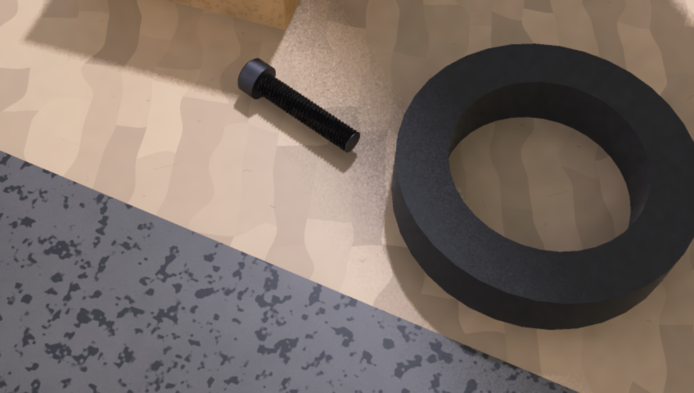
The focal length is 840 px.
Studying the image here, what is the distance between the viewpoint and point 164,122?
0.351 m

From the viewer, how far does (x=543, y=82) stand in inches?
13.19

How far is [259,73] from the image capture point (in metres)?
0.345

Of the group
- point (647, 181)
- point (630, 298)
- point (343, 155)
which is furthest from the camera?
point (343, 155)

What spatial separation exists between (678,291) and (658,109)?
7.1cm

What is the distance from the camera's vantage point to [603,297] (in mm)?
288

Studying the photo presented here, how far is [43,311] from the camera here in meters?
0.306

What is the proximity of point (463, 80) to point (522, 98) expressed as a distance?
2.8cm

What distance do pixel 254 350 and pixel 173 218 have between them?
64mm

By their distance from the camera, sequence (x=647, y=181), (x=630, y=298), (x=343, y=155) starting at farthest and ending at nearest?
(x=343, y=155), (x=647, y=181), (x=630, y=298)

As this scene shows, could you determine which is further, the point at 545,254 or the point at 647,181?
the point at 647,181

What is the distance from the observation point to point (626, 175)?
0.338 metres

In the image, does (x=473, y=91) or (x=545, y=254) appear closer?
(x=545, y=254)

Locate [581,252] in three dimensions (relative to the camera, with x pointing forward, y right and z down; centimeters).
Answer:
(29.6, 8.3, 2.0)

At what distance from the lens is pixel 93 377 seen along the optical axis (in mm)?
294

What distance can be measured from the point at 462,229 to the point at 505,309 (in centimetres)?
3.2

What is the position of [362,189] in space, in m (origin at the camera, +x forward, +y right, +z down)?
(0.336, 0.006, -0.003)

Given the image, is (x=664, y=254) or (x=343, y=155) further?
(x=343, y=155)

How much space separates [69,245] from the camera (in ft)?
1.050

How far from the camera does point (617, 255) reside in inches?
11.66

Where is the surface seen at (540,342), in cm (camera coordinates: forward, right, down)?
(30.4, 7.0, 5.3)

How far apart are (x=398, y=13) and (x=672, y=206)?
15.1cm

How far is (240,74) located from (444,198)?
10.4 cm
